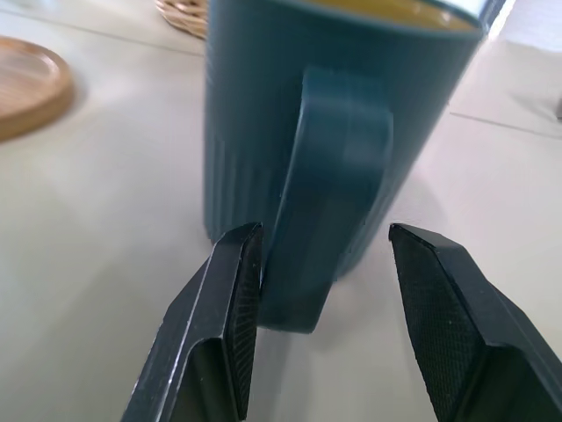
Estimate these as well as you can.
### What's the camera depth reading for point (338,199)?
6.9 centimetres

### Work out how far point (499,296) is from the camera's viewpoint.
6.4 centimetres

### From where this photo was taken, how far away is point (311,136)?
6.7 centimetres

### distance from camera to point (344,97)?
7.0 centimetres

